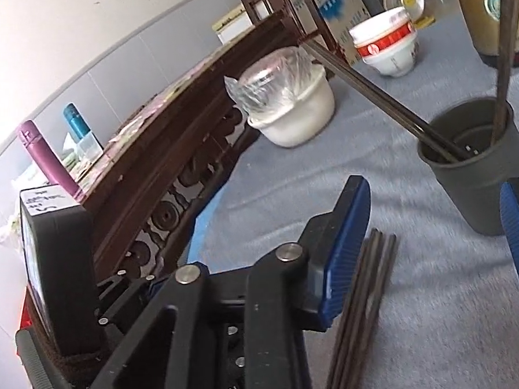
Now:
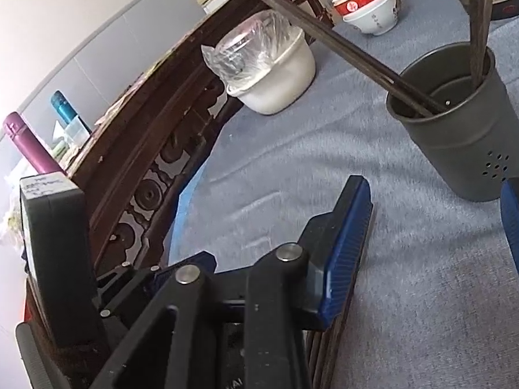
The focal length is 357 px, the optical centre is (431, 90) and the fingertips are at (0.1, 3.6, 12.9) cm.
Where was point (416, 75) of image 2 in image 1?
[441, 123]
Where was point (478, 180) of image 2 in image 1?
[494, 217]
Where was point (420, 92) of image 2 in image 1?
[445, 139]
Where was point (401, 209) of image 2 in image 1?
[422, 241]
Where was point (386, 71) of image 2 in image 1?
[417, 120]
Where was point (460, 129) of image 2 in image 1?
[481, 174]
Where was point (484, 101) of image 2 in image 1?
[503, 149]
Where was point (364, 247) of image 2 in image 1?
[387, 272]
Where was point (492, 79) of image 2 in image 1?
[511, 130]
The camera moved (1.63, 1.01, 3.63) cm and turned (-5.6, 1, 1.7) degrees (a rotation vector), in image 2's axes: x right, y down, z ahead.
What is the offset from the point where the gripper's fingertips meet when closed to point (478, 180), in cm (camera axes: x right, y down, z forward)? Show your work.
Match in image 1: (494, 217)
Lens distortion: too large to triangulate
Depth by eye: about 25.1 cm
Right of the camera: about 3.4 cm
Down from the camera: about 6.5 cm
From the fingertips = (right, down, depth) - fingertips = (3.4, 6.5, 25.1) - (0.1, 3.6, 12.9) = (3.3, 2.9, 12.2) cm
Between the fingers? no
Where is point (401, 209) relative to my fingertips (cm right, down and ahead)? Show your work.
Match in image 1: (422, 241)
Lens distortion: too large to triangulate
Depth by eye: about 30.0 cm
Right of the camera: about -2.7 cm
Down from the camera: about 10.5 cm
From the fingertips = (right, down, depth) - fingertips = (-2.7, 10.5, 30.0) - (0.1, 3.6, 12.9) = (-2.8, 6.9, 17.1) cm
Between the fingers? no
